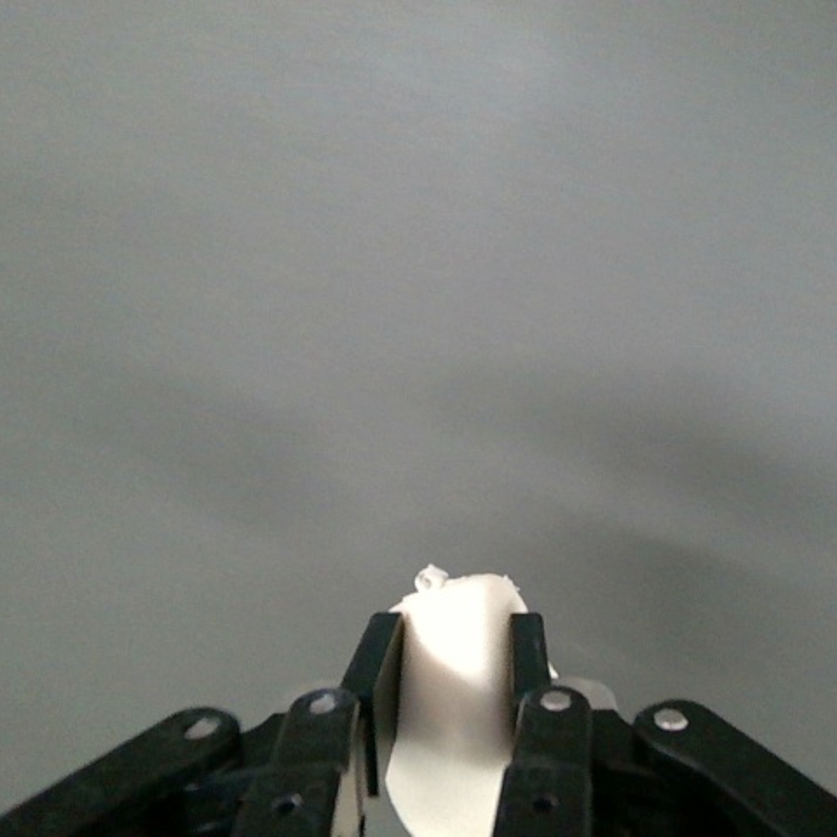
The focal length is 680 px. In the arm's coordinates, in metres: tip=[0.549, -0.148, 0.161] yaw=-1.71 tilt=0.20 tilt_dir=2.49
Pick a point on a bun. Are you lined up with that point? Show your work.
Bun: pixel (454, 689)
Where the gripper would land: (458, 681)
Offset right in the picture: about 0.001 m
Offset up in the picture: about 0.011 m
Picture right, in the arm's axes = (cos(yaw), sin(yaw)) = (cos(-1.71), sin(-1.71)) = (-0.139, -0.990)
Picture up, in the arm's axes = (-sin(yaw), cos(yaw)) = (0.990, -0.139)
Move = offset right * picture right + offset up * picture up = 0.001 * (-0.139, -0.990) + 0.011 * (0.990, -0.139) = (0.011, -0.003) m
New position = tip + move = (0.549, -0.148) + (0.011, -0.003) = (0.560, -0.151) m
Length of the move = sqrt(0.011^2 + (-0.003)^2) = 0.011 m
Lined up (within 0.02 m)? 0.011 < 0.02, so yes
